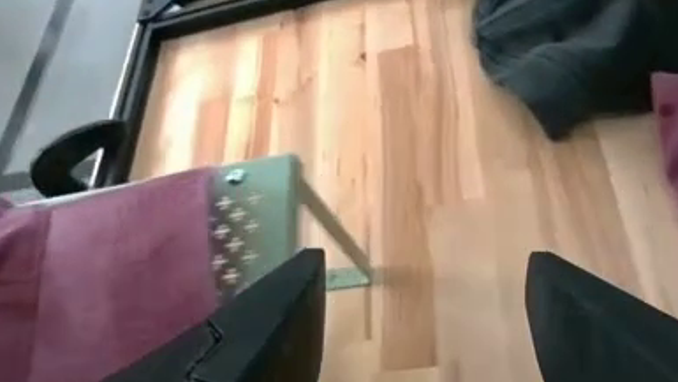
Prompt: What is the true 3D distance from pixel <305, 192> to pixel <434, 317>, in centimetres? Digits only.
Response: 13.7

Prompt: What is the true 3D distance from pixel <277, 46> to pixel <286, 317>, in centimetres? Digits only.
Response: 52.8

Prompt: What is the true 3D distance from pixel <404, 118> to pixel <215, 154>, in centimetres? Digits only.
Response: 17.5

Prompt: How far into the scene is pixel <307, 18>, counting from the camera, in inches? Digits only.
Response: 22.9

